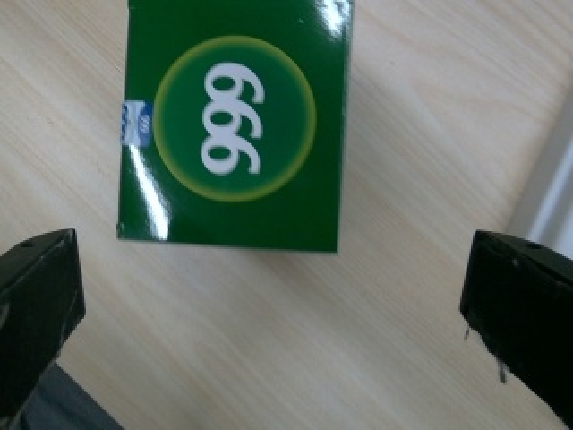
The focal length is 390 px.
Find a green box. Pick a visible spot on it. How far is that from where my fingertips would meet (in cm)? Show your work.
Where the fingertips would meet: at (266, 237), depth ≈ 11.2 cm
Green box: at (231, 138), depth ≈ 11.3 cm
Ahead = object depth - fingertip depth = 11.3 - 11.2 = 0.1 cm
Right of the fingertips ≈ -1.0 cm
Down from the fingertips ≈ -2.8 cm
Straight-line distance = √(ahead² + right² + down²) = √(0.1² + (-1.0)² + (-2.8)²) = 3.0 cm
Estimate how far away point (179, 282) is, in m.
0.209
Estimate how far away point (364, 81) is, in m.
0.198
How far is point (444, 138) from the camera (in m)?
0.195
